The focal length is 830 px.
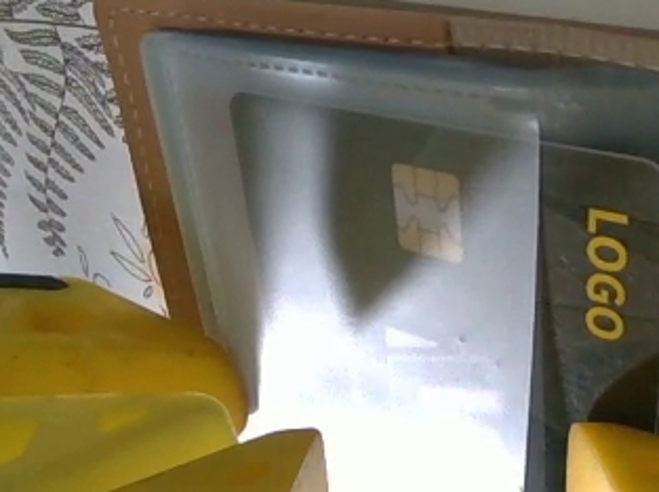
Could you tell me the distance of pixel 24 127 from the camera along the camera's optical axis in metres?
0.165

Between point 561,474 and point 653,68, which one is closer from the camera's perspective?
point 653,68

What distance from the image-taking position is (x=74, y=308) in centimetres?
14.0

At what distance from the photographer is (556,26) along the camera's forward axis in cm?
8.2

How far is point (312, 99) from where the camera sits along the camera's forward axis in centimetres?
10.4

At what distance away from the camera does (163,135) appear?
0.418 ft

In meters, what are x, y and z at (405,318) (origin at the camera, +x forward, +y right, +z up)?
(0.111, 0.010, -0.010)

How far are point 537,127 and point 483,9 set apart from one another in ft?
0.050

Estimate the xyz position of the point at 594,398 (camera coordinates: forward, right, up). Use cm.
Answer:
(9.1, 2.9, -1.7)

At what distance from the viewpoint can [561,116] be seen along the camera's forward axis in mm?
82

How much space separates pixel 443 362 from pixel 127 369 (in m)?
0.049

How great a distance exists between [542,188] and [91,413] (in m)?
0.063

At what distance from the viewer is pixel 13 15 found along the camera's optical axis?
150 mm

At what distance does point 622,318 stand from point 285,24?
5.6cm

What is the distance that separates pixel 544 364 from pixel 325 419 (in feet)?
0.155

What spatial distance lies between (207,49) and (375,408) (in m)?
0.056

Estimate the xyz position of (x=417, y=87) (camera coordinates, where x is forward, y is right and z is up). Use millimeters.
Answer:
(92, 10, 18)

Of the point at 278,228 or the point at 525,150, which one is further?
the point at 278,228

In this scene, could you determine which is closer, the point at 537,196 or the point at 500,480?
the point at 537,196

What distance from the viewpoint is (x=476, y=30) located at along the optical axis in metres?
0.087

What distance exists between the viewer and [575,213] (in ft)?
0.272

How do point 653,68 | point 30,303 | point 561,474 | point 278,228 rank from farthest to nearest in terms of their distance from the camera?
point 30,303, point 278,228, point 561,474, point 653,68

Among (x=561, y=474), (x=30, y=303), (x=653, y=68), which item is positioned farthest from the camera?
(x=30, y=303)
